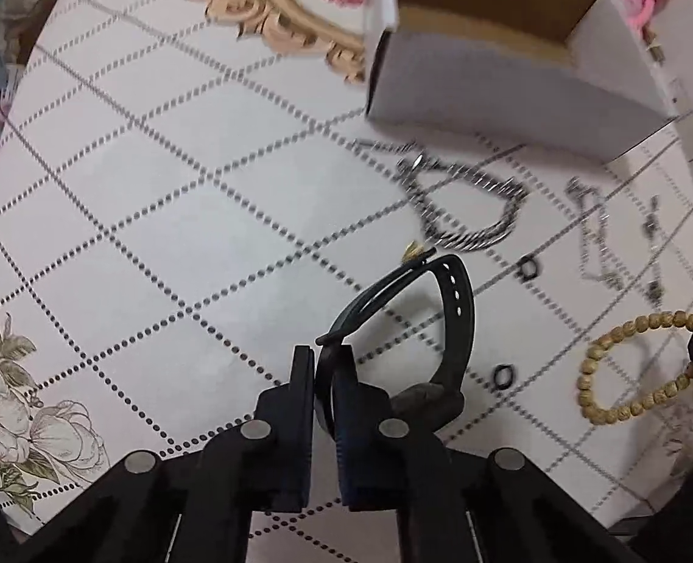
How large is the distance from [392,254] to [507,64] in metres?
0.11

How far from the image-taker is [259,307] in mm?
171

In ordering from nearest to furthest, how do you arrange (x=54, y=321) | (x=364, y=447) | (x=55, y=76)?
(x=364, y=447), (x=54, y=321), (x=55, y=76)

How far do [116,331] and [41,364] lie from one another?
0.06 metres

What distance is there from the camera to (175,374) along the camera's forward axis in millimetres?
161

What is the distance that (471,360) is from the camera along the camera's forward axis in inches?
7.01

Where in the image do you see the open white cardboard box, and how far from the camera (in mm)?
(500, 101), 160 mm

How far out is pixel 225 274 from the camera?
17.1 centimetres

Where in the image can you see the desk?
(171, 210)

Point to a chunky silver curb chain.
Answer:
(463,210)

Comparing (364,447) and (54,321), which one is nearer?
(364,447)

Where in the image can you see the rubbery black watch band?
(454,308)

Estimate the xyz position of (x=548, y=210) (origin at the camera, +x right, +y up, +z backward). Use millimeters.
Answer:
(121, 40, -197)

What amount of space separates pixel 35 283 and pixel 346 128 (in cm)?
19.8

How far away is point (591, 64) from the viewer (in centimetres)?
20.2

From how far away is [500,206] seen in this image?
193 millimetres

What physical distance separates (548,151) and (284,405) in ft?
0.71

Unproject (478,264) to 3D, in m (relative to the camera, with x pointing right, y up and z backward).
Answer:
(0.069, 0.008, -0.186)

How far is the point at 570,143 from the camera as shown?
0.19 metres

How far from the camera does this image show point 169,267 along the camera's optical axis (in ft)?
0.55

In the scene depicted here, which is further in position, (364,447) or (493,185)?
(493,185)
